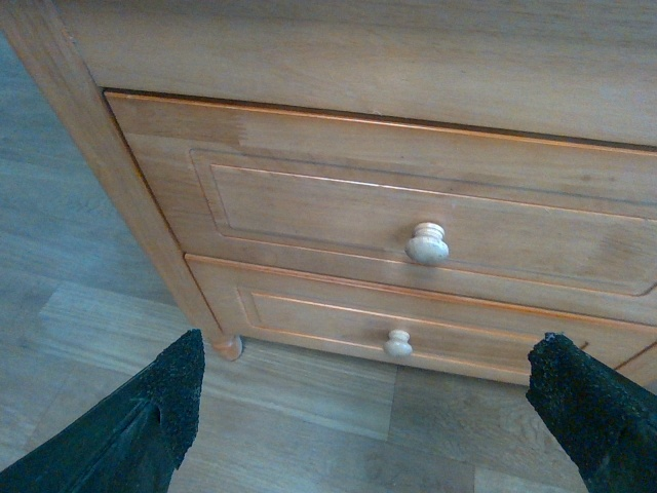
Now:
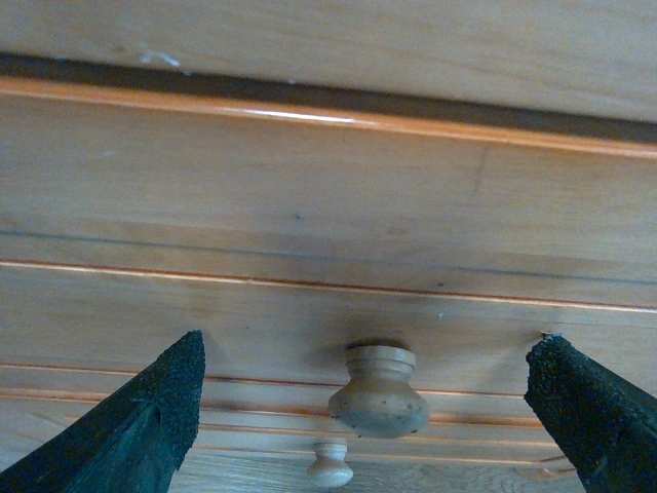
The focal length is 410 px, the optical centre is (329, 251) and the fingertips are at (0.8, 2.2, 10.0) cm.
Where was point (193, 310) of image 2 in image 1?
[352, 200]
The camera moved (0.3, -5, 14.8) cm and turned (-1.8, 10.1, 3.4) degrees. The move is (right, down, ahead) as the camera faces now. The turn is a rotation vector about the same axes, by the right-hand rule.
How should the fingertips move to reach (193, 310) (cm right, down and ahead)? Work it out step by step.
Same point in image 1: (352, 200)
Lens distortion: small
With the camera's turn undone = (352, 200) rotated by (1.8, -10.1, -3.4) degrees = (276, 187)
Parallax in y = 187 - 310 = -123 px
Pixels from centre = 187 - 251 = -64 px
Depth = (focal length × move down - pixels from centre × move ahead) / parallax = (410 × (-5) - (-64) × 14.8) / (-123) = (-2050 - (-947.2)) / (-123) = -1102.8 / (-123) = 9.0 cm
Right of the camera = (x - centre x) × depth / focal length = (193 - 329) × 9.0 / 410 = -3.0 cm
Down from the camera = (y - centre y) × depth / focal length = (310 - 251) × 9.0 / 410 = 1.3 cm
From the fingertips = (right, down, depth) - fingertips = (-3.0, 1.3, 9.0) - (0.8, 2.2, 10.0) = (-3.8, -0.9, -1.0) cm
Between the fingers? maybe
